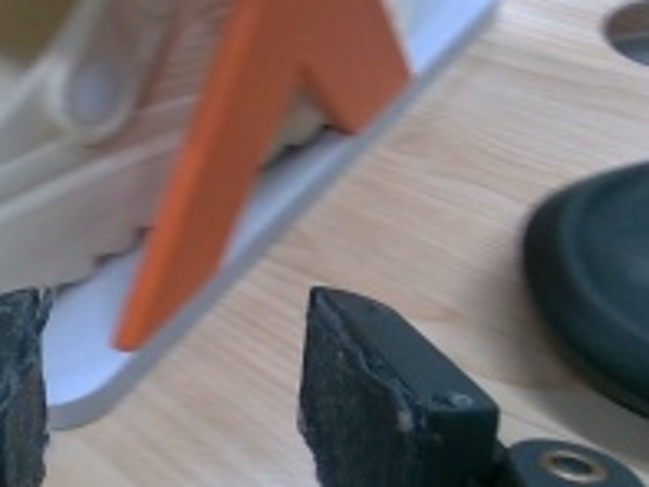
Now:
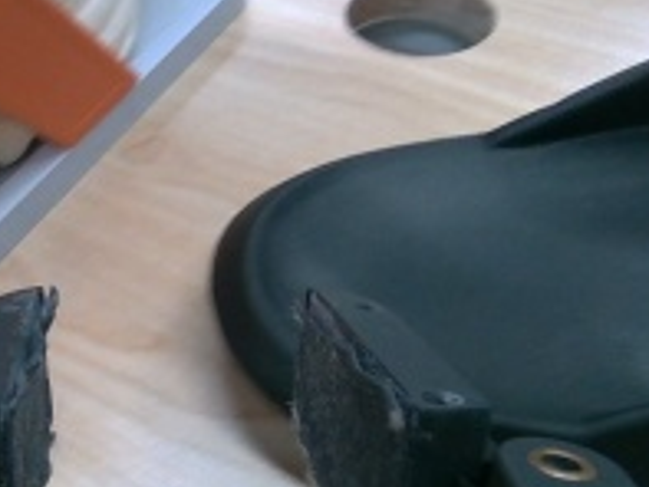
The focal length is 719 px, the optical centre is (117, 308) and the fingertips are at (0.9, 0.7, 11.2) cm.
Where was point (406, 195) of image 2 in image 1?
out of view
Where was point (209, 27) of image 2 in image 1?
[467, 34]
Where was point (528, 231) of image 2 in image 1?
out of view
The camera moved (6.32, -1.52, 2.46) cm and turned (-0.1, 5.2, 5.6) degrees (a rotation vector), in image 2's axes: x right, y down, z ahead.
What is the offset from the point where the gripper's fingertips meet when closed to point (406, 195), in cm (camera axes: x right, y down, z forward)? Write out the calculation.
In image 1: out of view, so can't triangulate
Depth ≈ 16.7 cm
Right of the camera = (x − centre x) × depth / focal length = (406 − 117) × 16.7 / 719 = 6.7 cm
Down from the camera = (y − centre y) × depth / focal length = (195 − 308) × 16.7 / 719 = -2.6 cm
From the fingertips = (right, down, depth) − fingertips = (6.7, -2.6, 16.7) − (0.9, 0.7, 11.2) = (5.8, -3.3, 5.5) cm
Between the fingers? no
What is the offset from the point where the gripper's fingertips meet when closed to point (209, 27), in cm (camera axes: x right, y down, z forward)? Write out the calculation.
In image 1: (467, 34)
Lens distortion: small
Corrected for the turn = (467, 34) rotated by (0.1, -5.2, -5.6) degrees = (363, 14)
Disparity in x = 363 − 209 = 154 px
Pixels from centre = 363 − 117 = 246 px
Depth = (focal length × move right − pixels from centre × move ahead) / disparity = (719 × 6.32 − 246 × 2.46) / 154 = (4544.08 − 605.16) / 154 = 3938.92 / 154 = 25.6 cm
Right of the camera = (x − centre x) × depth / focal length = (209 − 117) × 25.6 / 719 = 3.3 cm
Down from the camera = (y − centre y) × depth / focal length = (27 − 308) × 25.6 / 719 = -10.0 cm
From the fingertips = (right, down, depth) − fingertips = (3.3, -10.0, 25.6) − (0.9, 0.7, 11.2) = (2.4, -10.7, 14.4) cm
Between the fingers? no
